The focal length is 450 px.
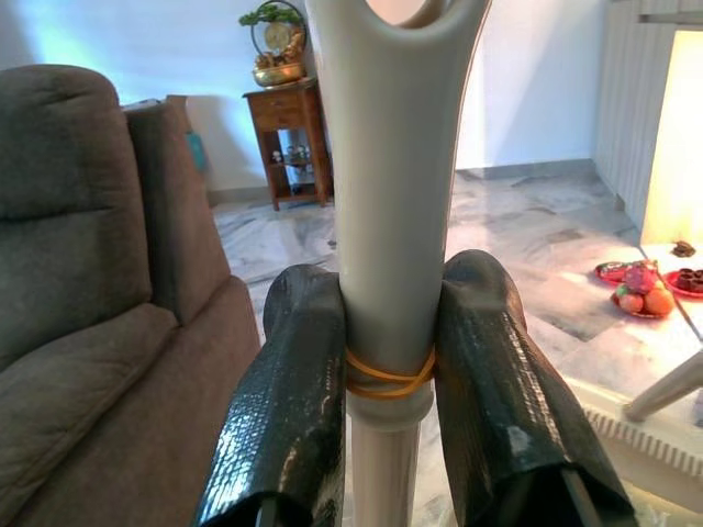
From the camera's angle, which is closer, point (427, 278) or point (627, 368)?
point (427, 278)

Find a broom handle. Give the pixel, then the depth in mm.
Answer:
[392, 198], 71 mm

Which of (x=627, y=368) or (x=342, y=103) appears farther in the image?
(x=627, y=368)

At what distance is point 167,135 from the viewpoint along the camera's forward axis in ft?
2.706

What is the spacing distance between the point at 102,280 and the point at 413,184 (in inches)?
32.00

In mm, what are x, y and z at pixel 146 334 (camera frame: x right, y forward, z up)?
(-355, 760, -123)

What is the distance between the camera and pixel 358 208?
74mm

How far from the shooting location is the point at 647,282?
134.3 centimetres

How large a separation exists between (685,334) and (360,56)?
1.548 metres

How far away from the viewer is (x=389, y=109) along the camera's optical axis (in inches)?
2.52

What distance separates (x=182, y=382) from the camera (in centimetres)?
79.3

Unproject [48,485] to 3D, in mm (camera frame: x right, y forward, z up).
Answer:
(-362, 527, -264)

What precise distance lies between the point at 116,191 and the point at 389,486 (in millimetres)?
776

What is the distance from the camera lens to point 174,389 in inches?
30.51

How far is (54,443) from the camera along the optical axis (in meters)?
0.543

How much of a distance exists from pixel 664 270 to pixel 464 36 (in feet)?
5.849

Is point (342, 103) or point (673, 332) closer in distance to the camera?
point (342, 103)

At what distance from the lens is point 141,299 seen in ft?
2.591
